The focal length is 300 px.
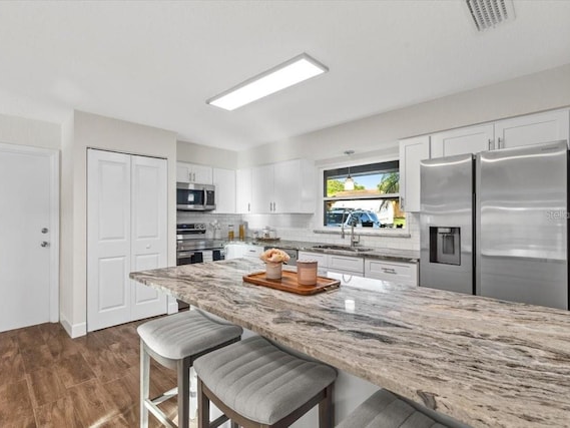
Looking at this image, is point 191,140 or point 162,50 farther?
point 191,140

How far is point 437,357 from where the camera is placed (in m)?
0.80

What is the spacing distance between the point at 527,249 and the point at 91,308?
13.7ft

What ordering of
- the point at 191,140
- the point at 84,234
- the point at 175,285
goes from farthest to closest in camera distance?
the point at 191,140
the point at 84,234
the point at 175,285

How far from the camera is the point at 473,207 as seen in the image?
264 centimetres

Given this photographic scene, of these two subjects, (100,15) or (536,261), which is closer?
(100,15)

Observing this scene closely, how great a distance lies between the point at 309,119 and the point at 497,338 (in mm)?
3223

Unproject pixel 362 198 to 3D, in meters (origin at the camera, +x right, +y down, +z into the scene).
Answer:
(1.04, -0.21, 4.15)

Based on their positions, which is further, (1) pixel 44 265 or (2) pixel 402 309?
(1) pixel 44 265

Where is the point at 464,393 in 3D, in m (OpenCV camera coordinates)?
(0.37, 0.37, 0.64)

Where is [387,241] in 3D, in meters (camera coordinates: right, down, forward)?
(1.25, 0.33, 3.77)

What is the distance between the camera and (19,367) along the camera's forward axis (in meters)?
2.56

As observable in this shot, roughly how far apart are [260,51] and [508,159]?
6.86 feet

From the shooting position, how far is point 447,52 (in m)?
2.28

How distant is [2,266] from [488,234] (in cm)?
500

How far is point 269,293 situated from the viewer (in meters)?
1.43

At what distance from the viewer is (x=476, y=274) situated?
8.56ft

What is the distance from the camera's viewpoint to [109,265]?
11.4 feet

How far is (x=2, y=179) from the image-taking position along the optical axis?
338cm

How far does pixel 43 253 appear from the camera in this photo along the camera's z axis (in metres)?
3.62

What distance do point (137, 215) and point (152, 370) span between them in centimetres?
189

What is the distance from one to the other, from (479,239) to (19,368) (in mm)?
4071

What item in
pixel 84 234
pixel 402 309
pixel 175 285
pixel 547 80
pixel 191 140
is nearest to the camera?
pixel 402 309
